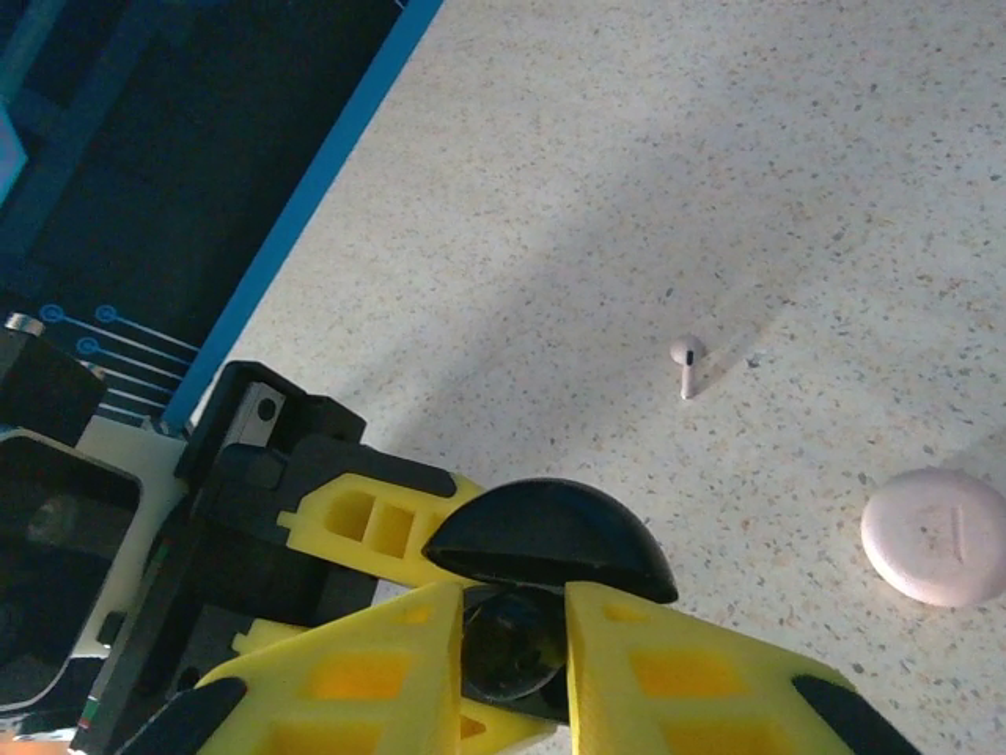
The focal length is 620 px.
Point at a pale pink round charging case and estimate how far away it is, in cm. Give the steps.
Location: (936, 537)
Edge pixels: (932, 467), (932, 604)
Span in pixels = 604 - 467 = 137 px
Physical span ≈ 4.9 cm
Distance from the camera = focal length * physical span / span in pixels = 620 * 4.9 / 137 = 22.2 cm
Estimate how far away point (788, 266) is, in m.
0.305
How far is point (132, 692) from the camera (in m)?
0.128
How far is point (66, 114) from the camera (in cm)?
51.8
